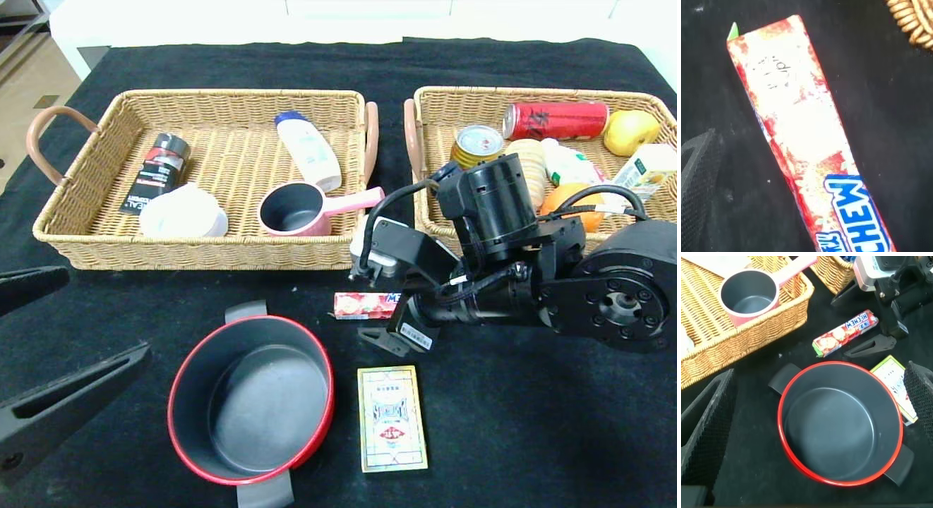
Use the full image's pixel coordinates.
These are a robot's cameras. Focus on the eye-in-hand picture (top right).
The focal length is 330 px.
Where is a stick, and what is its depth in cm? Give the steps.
Location: (821, 173)
Endpoints: (792, 192), (856, 166)
Apparent span = sqrt((856 - 792)^2 + (192 - 166)^2) = 69 px
Real span: about 2.4 cm
Depth = focal length * real span / apparent span = 330 * 2.4 / 69 = 11.5 cm
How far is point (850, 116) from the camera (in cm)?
13.4
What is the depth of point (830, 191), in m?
0.115
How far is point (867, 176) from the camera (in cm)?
13.5
